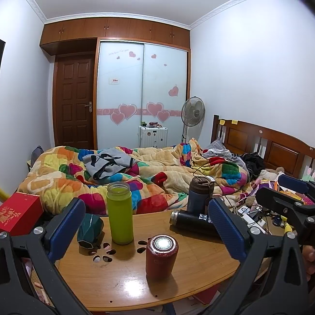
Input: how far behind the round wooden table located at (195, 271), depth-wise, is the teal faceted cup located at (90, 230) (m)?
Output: 0.05 m
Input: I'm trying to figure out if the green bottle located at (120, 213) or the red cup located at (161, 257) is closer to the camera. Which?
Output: the red cup
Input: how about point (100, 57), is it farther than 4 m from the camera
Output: no
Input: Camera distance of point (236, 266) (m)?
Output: 0.29 m
